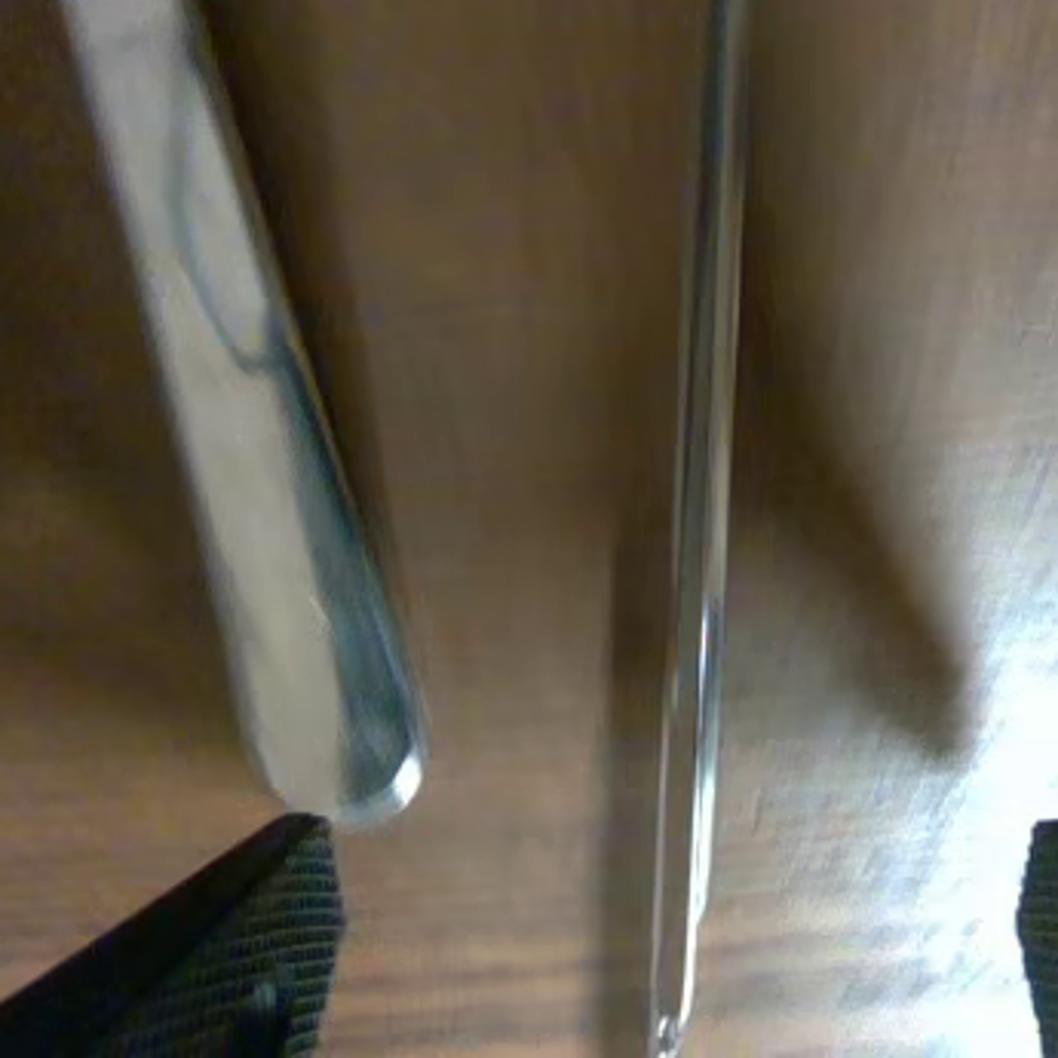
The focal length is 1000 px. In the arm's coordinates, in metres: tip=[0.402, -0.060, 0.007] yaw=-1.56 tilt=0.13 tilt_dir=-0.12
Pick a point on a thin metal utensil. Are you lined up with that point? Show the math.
Thin metal utensil: at (688, 752)
Spot straight below the gripper: (665, 767)
Gap right in the image ≈ 0.002 m
Gap up in the image ≈ 0.002 m
Image right, in the arm's axes = (cos(yaw), sin(yaw)) = (cos(-1.56), sin(-1.56)) = (0.011, -1.000)
Image up, in the arm's axes = (-sin(yaw), cos(yaw)) = (1.000, 0.011)
Move = gap right × image right + gap up × image up = 0.002 × (0.011, -1.000) + 0.002 × (1.000, 0.011) = (0.002, -0.002) m
New position = tip + move = (0.402, -0.060) + (0.002, -0.002) = (0.404, -0.062) m
Distance to move = √(0.002² + (-0.002)²) = 0.003 m
Lined up (within 0.02 m)? 0.003 < 0.02, so yes
